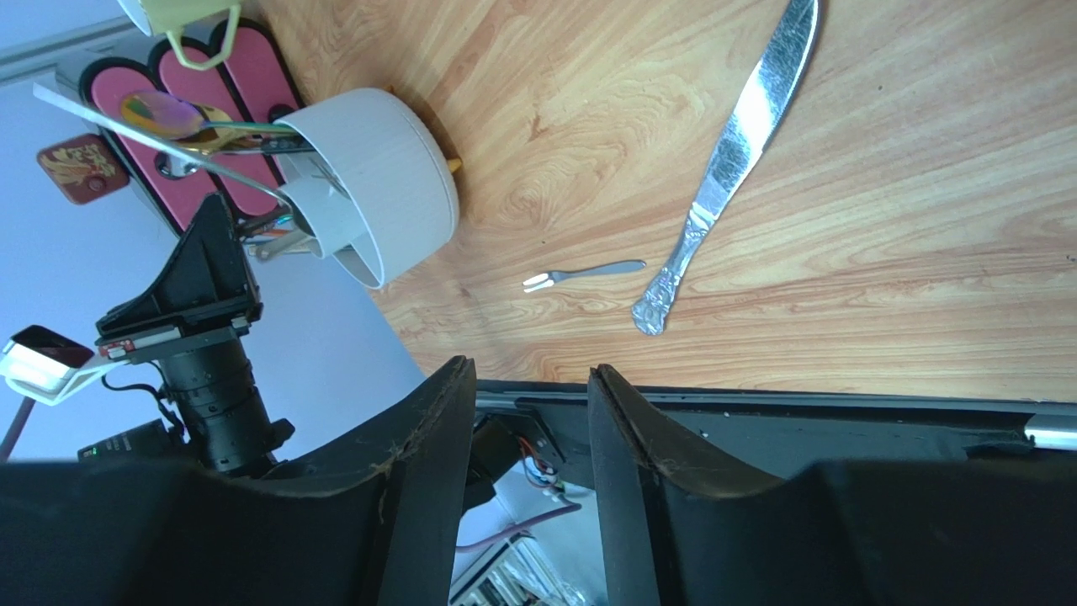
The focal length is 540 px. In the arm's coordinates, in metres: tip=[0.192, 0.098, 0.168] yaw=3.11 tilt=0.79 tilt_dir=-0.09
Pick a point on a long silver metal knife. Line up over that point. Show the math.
Long silver metal knife: pixel (768, 91)
Going straight down, the gripper lands at: (804, 137)
Error right in the image ≈ -0.019 m
Error up in the image ≈ 0.015 m
Image right, in the arm's axes = (cos(yaw), sin(yaw)) = (cos(3.11), sin(3.11)) = (-1.000, 0.032)
Image up, in the arm's axes = (-sin(yaw), cos(yaw)) = (-0.032, -1.000)
Move = error right × image right + error up × image up = -0.019 × (-1.000, 0.032) + 0.015 × (-0.032, -1.000) = (0.019, -0.016) m
New position = tip + move = (0.192, 0.098) + (0.019, -0.016) = (0.211, 0.082) m
Distance to move = √(0.019² + (-0.016)²) = 0.025 m
Lined up before the move (within 0.02 m)? 0.025 ≥ 0.02, so no
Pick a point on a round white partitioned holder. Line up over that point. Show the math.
Round white partitioned holder: pixel (383, 162)
Going straight down, the gripper lands at: (804, 137)
Error right in the image ≈ -0.247 m
Error up in the image ≈ -0.096 m
Image right, in the arm's axes = (cos(yaw), sin(yaw)) = (cos(3.11), sin(3.11)) = (-1.000, 0.032)
Image up, in the arm's axes = (-sin(yaw), cos(yaw)) = (-0.032, -1.000)
Move = error right × image right + error up × image up = -0.247 × (-1.000, 0.032) + (-0.096) × (-0.032, -1.000) = (0.250, 0.088) m
New position = tip + move = (0.192, 0.098) + (0.250, 0.088) = (0.442, 0.186) m
Distance to move = √(0.250² + 0.088²) = 0.265 m
Lined up before the move (within 0.02 m)? 0.265 ≥ 0.02, so no
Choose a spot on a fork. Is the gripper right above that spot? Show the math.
Fork: pixel (548, 279)
Going straight down, the gripper lands at: (804, 137)
Error right in the image ≈ -0.144 m
Error up in the image ≈ -0.187 m
Image right, in the arm's axes = (cos(yaw), sin(yaw)) = (cos(3.11), sin(3.11)) = (-1.000, 0.032)
Image up, in the arm's axes = (-sin(yaw), cos(yaw)) = (-0.032, -1.000)
Move = error right × image right + error up × image up = -0.144 × (-1.000, 0.032) + (-0.187) × (-0.032, -1.000) = (0.150, 0.182) m
New position = tip + move = (0.192, 0.098) + (0.150, 0.182) = (0.342, 0.280) m
Distance to move = √(0.150² + 0.182²) = 0.236 m
Lined up (within 0.02 m)? 0.236 ≥ 0.02, so no
